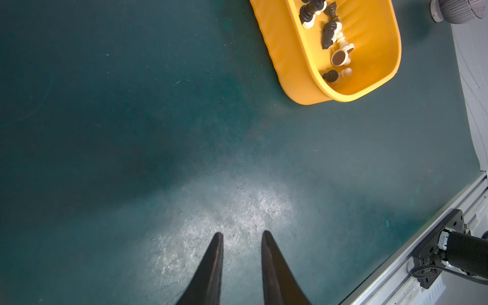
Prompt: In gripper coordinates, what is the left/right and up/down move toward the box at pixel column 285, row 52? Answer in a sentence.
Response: The gripper should go 1.8 in to the right and 3.6 in up.

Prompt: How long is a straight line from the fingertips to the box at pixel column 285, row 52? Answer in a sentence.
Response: The Euclidean distance from the gripper fingertips to the box at pixel column 285, row 52 is 7.1 in.

